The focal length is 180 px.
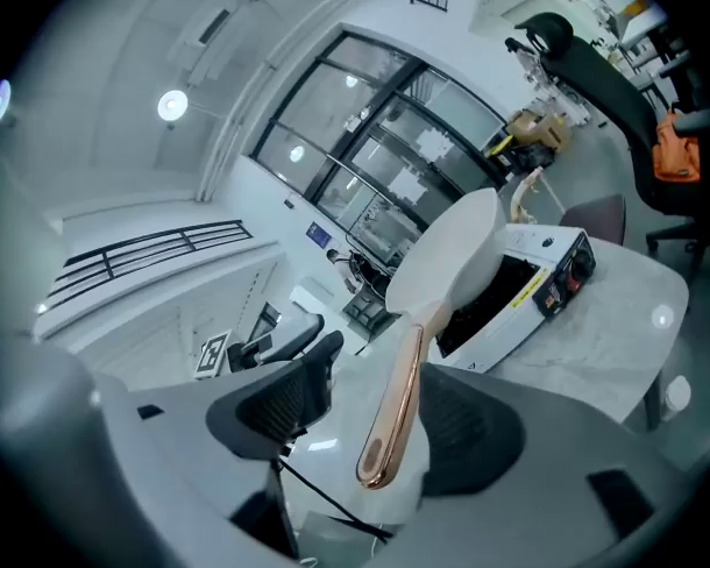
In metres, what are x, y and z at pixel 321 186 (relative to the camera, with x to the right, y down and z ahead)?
(-0.550, -1.588, 2.635)

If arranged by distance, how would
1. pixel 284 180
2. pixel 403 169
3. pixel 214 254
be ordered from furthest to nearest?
pixel 284 180
pixel 403 169
pixel 214 254

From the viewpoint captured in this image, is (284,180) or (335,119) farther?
(284,180)

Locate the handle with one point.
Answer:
(396, 405)

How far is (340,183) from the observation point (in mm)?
2571

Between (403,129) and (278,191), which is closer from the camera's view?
(403,129)

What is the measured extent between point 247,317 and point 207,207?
2.515 meters

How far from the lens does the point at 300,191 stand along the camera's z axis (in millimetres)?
2777

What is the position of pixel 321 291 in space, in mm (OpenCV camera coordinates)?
(-588, 134, 3082)

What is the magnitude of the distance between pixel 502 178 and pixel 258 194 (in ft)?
12.891

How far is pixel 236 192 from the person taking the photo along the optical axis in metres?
2.742

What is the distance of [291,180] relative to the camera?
2.741 m

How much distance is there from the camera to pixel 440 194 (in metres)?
2.259

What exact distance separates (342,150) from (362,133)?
0.407 metres

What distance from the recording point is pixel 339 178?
2.546 meters

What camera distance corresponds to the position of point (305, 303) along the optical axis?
305.6 cm

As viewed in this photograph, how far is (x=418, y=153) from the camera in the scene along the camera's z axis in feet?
6.881

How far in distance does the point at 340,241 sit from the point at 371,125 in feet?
6.154
